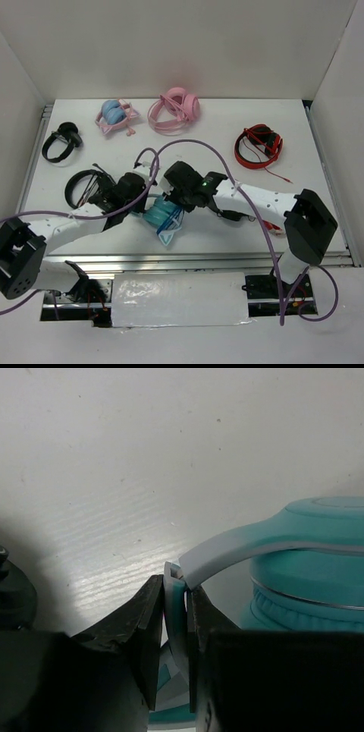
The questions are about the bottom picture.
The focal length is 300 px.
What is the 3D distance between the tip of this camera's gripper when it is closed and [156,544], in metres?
0.083

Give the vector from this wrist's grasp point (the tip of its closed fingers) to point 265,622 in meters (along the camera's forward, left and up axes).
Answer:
(-0.015, -0.041, -0.015)

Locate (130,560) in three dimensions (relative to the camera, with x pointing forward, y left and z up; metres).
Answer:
(0.227, 0.039, -0.008)

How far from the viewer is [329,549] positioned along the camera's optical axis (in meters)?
0.114

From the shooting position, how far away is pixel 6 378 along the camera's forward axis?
0.238 m

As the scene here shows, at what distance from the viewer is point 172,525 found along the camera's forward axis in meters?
0.228

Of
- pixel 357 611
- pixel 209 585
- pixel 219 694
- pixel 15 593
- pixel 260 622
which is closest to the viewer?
pixel 219 694

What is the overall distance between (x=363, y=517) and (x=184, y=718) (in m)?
0.119

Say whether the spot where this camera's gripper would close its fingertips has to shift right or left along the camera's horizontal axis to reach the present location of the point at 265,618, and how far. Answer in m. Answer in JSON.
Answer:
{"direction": "right", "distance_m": 0.042}

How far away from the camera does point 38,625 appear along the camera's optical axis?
227mm

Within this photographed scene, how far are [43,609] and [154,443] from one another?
15.3 centimetres

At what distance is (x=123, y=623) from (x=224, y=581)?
0.478 feet

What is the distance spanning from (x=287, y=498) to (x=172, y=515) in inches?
3.48

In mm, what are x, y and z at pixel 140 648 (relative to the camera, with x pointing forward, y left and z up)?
(76, 11, -25)

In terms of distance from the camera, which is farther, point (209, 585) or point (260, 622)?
point (209, 585)

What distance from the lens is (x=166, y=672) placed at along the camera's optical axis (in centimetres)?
13.5

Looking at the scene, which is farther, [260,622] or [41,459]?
[41,459]

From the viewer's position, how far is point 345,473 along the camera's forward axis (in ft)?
0.738

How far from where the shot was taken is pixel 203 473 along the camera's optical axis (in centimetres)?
22.9

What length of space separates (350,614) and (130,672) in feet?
0.284

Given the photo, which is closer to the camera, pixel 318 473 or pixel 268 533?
pixel 268 533

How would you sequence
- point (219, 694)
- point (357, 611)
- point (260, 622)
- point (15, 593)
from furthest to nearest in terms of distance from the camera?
point (15, 593) > point (260, 622) > point (357, 611) > point (219, 694)

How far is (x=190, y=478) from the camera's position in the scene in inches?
9.02

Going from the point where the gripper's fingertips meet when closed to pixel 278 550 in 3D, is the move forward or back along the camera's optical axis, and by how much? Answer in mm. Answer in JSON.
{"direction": "back", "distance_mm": 29}

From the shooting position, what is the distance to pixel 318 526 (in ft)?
0.392

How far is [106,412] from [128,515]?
0.084 m

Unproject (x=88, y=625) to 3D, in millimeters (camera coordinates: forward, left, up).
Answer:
(226, 71, -57)
